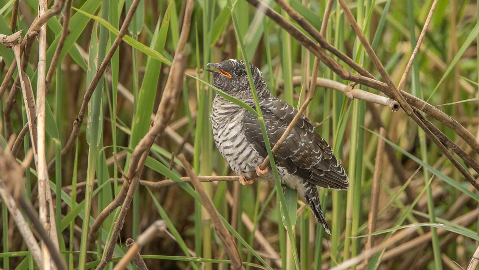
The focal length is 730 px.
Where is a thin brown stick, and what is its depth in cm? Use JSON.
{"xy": [162, 182], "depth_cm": 78.5}
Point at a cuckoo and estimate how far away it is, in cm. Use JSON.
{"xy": [249, 141], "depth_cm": 91.4}
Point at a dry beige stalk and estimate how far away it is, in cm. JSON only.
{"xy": [375, 191], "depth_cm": 92.5}
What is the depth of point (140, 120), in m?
0.743
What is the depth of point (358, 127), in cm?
83.2
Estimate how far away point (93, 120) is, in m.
0.731
